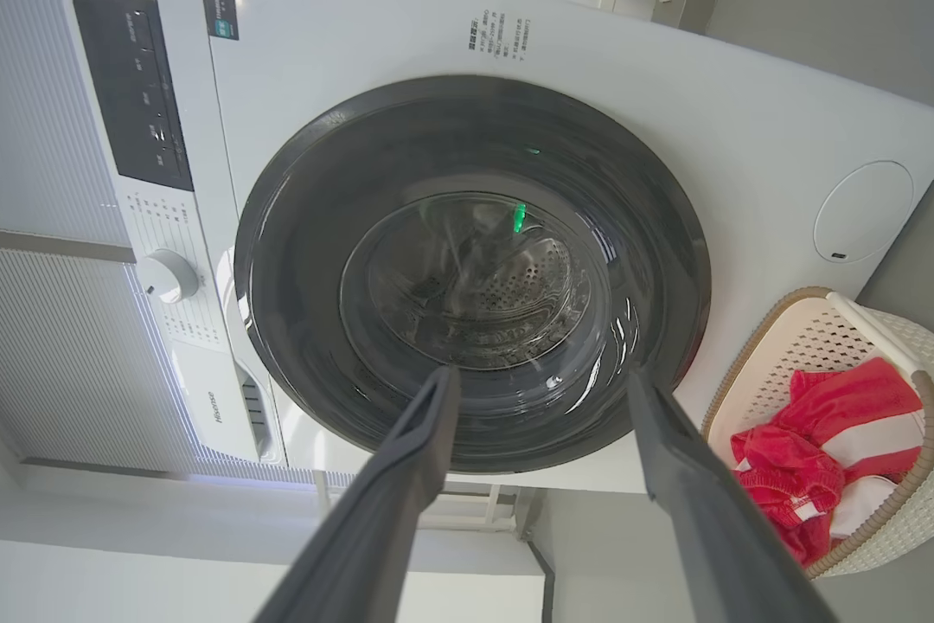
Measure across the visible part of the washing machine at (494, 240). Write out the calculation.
Real span ≈ 75.5 cm
Edge pixels: (125, 219), (878, 262)
Span in the image = √((878 − 125)² + (262 − 219)²) = 754 px
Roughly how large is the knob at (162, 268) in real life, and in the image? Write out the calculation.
Real span ≈ 5.2 cm
Edge pixels: (154, 251), (179, 300)
Span in the image = √((179 − 154)² + (300 − 251)²) = 55 px
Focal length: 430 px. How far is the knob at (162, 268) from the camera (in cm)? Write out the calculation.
Depth = focal length × real span / span in the image = 430 × 5.2 / 55 = 40.7 cm
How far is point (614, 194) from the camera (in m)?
0.351
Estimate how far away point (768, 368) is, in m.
0.499
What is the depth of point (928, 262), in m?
0.420
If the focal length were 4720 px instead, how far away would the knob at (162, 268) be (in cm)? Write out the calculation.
Depth = focal length × real span / span in the image = 4720 × 5.2 / 55 = 446.3 cm
